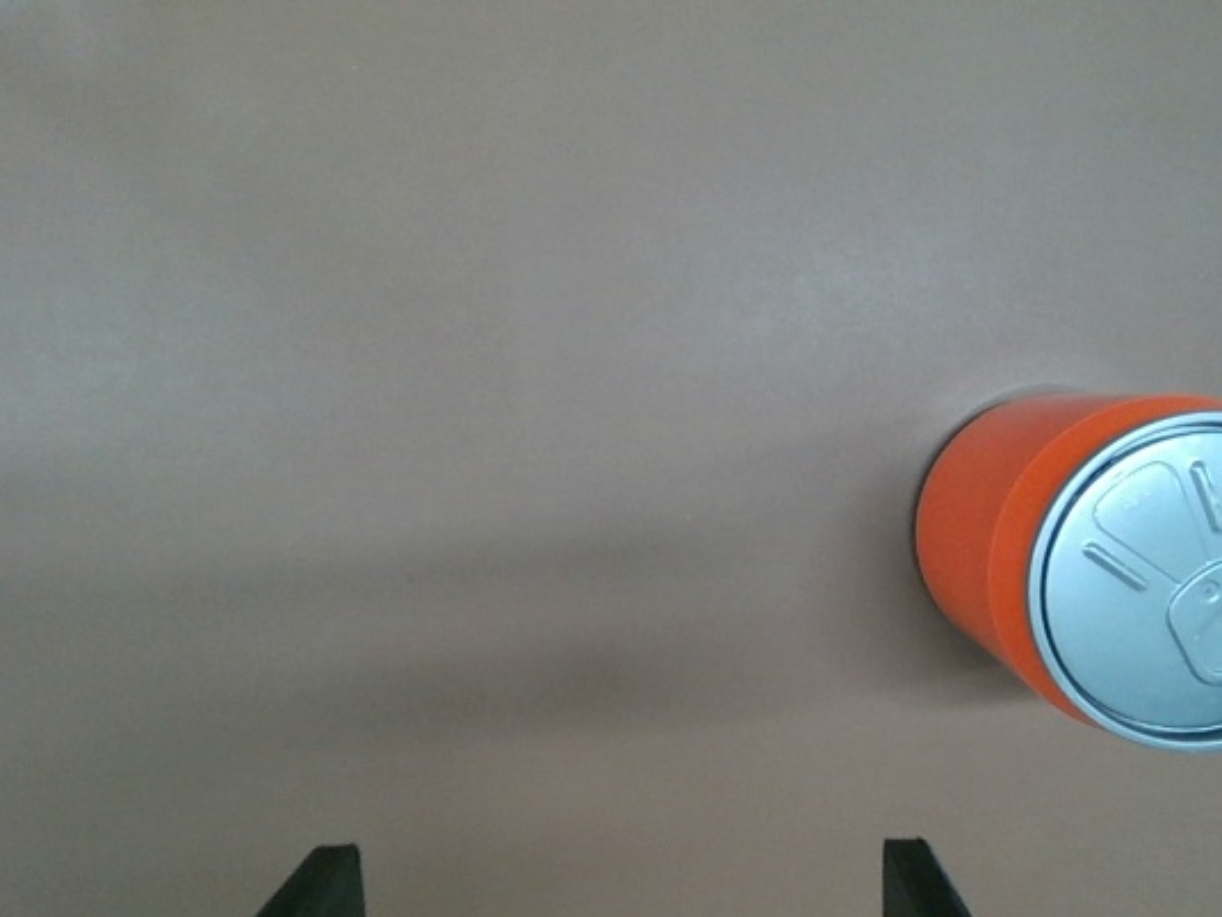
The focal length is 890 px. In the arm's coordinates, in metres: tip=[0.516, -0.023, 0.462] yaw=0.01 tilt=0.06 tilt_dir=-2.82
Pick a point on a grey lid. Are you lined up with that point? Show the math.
Grey lid: pixel (1207, 587)
Going straight down, the gripper lands at: (701, 527)
Offset right in the image ≈ 0.247 m
Offset up in the image ≈ -0.004 m
Image right, in the arm's axes = (cos(yaw), sin(yaw)) = (cos(0.01), sin(0.01)) = (1.000, 0.010)
Image up, in the arm's axes = (-sin(yaw), cos(yaw)) = (-0.010, 1.000)
Move = offset right × image right + offset up × image up = 0.247 × (1.000, 0.010) + (-0.004) × (-0.010, 1.000) = (0.247, -0.002) m
New position = tip + move = (0.516, -0.023) + (0.247, -0.002) = (0.763, -0.025) m
Length of the move = √(0.247² + (-0.002)²) = 0.247 m
Lined up (within 0.02 m)? 0.247 ≥ 0.02, so no
